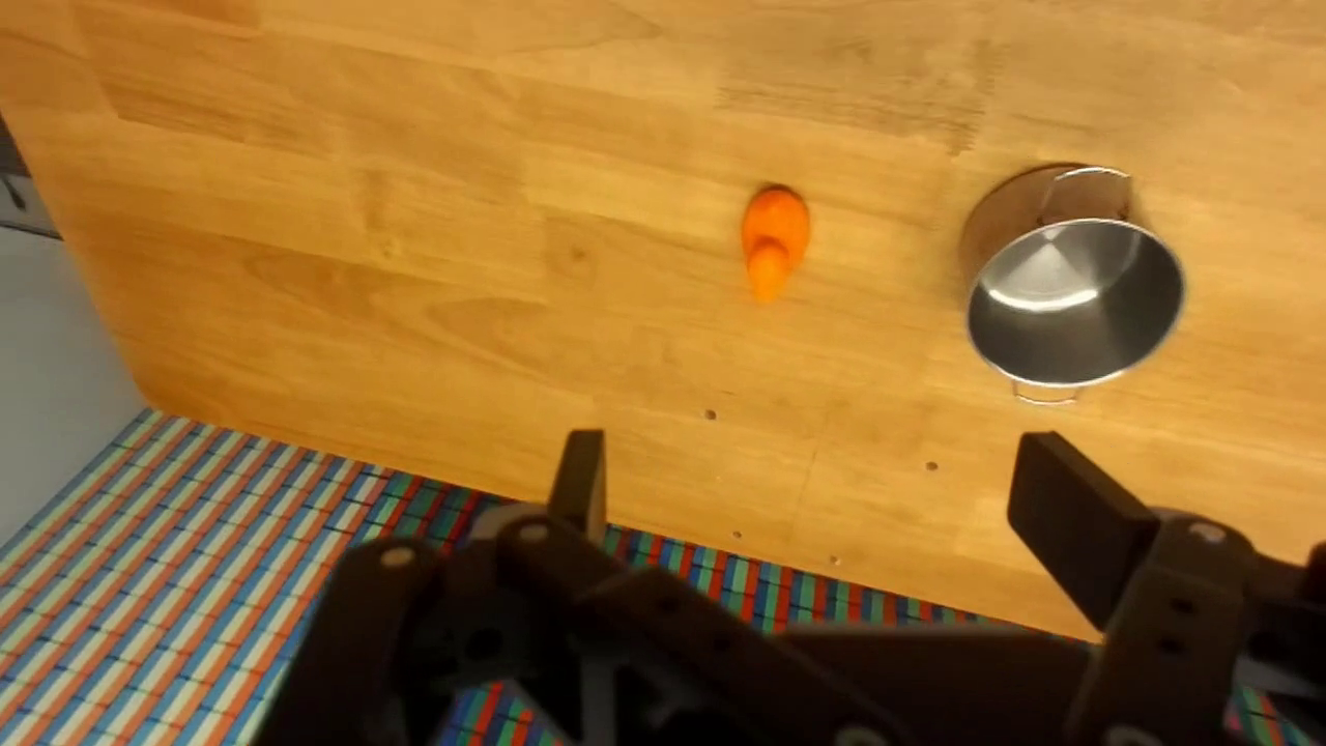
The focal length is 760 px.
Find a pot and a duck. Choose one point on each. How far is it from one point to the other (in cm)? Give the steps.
Pot: at (1078, 300), depth: about 42.4 cm
Duck: at (778, 227), depth: about 42.0 cm
Offset in the image plane: about 17.3 cm
Depth offset = 42.4 - 42.0 = 0.4 cm
Distance = sqrt(offset in the image plane^2 + depth offset^2) = sqrt(17.3^2 + 0.4^2) = 17.3 cm
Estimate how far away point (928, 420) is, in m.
0.51
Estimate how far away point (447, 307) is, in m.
0.55
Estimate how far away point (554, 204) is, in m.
0.47
